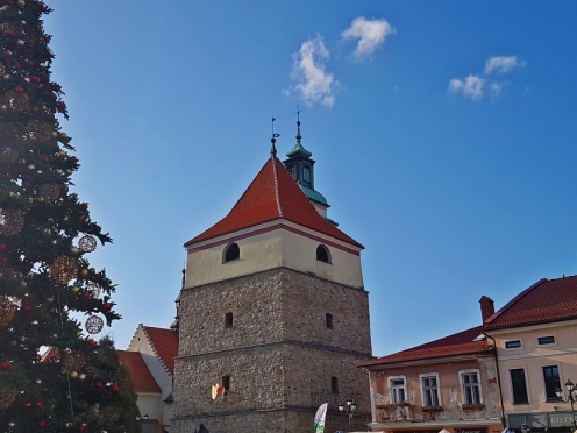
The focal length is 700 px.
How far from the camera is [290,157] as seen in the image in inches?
1998

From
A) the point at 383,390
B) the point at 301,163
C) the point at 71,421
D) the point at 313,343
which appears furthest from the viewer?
the point at 301,163

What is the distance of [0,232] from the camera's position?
10.4m

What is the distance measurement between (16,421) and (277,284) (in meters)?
25.7

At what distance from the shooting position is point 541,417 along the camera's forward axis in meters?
24.9

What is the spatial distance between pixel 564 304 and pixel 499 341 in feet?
8.86

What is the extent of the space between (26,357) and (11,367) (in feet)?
2.93

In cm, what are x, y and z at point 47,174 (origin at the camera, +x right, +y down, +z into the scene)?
(-387, -68, 1109)

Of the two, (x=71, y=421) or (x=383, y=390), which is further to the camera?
(x=383, y=390)

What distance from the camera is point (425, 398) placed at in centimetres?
2841

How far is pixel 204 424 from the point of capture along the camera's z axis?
35.6 meters

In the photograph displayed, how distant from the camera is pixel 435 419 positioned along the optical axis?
27.7 m

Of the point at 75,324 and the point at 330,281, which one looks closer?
the point at 75,324

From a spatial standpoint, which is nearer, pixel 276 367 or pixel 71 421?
pixel 71 421

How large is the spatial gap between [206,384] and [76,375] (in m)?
27.0

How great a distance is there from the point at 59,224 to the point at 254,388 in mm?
24726

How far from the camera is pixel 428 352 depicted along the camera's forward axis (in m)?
28.7

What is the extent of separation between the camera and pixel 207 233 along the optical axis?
39310 millimetres

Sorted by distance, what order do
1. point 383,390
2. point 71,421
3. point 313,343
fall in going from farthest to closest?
1. point 313,343
2. point 383,390
3. point 71,421

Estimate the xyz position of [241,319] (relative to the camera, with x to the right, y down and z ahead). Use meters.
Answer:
(-2.42, 5.24, 36.10)

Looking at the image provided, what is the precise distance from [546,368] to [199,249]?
66.0 feet

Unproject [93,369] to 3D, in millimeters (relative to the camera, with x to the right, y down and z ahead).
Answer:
(-2882, 2256, 10400)

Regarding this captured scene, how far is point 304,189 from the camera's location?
5012 centimetres
